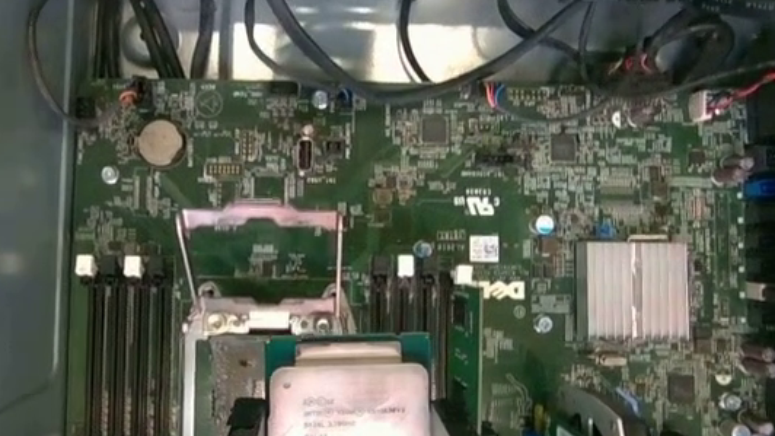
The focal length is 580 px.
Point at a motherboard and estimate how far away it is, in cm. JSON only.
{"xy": [563, 258], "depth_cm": 25.7}
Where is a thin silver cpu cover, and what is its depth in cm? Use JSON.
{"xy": [345, 426], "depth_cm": 14.9}
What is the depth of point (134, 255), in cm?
25.5
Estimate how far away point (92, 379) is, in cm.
25.3
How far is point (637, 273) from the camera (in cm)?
24.6
